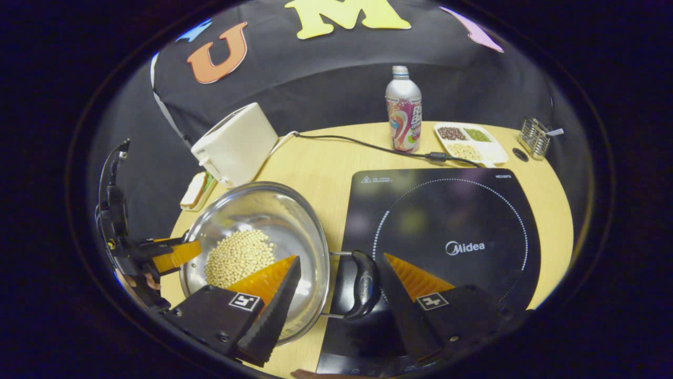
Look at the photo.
Work out how far the spot at pixel column 206, row 181 is from the camera's viewpoint. Give it in inches. Just the number. 16.9
Work out how far the induction cooktop at column 447, row 221 is from the camera's viewpoint. Give it in inches. Just the number. 6.4
Work out how far the spot at pixel column 389, row 201 is from the camera's viewpoint. Give it in inches. Just the number. 8.0
Work out how far the spot at pixel column 363, row 209 is from the camera's viewpoint. Give it in inches. Just the number. 8.1
